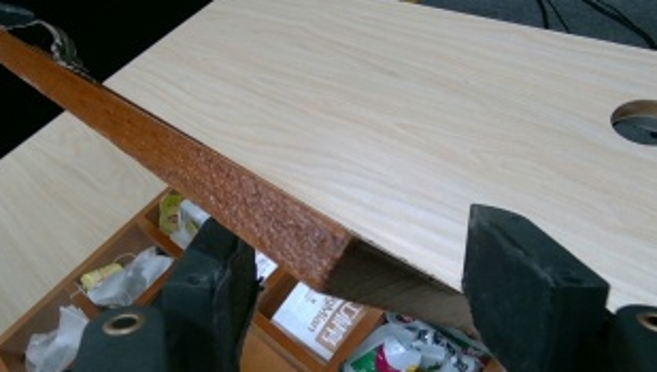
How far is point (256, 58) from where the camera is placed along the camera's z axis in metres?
0.53

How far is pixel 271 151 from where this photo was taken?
42.6 cm

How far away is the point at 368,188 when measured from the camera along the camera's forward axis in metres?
0.37

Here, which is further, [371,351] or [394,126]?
[394,126]

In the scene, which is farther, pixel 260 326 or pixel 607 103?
pixel 607 103

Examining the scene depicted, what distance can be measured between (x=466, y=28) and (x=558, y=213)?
0.786 ft

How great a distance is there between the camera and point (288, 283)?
0.28 m

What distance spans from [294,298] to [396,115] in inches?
8.30

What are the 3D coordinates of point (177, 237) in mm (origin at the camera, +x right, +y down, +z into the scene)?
(-114, 39, 346)

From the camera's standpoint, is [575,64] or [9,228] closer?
[575,64]

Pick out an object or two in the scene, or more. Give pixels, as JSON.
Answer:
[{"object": "lid", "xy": [135, 134]}]

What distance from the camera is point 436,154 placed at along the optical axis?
37.8 cm

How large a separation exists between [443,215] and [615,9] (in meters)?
1.39

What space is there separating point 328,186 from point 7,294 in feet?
0.96

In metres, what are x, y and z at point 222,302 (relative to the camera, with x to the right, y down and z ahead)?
(-0.017, 0.018, 0.071)

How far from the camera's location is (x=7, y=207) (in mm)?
465

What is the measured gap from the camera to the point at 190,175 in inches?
3.20

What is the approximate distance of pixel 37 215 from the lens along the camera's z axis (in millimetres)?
446
